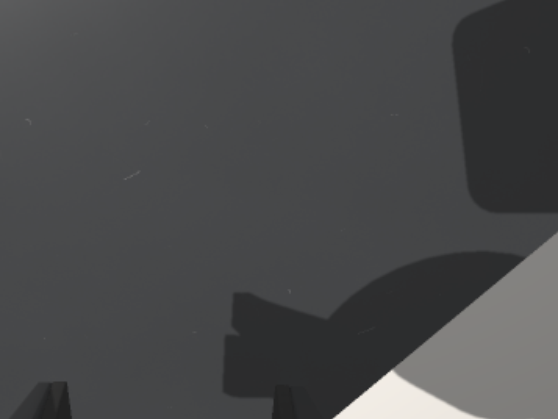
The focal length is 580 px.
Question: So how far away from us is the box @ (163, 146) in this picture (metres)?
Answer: Around 0.138 m

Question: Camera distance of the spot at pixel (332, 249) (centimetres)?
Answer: Around 15.5 cm

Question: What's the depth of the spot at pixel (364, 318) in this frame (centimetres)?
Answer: Around 16.6 cm

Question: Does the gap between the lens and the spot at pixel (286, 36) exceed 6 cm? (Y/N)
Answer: Y

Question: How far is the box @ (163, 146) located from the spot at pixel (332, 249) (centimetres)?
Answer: Around 5.2 cm

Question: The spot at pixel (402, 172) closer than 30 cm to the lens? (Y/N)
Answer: Y

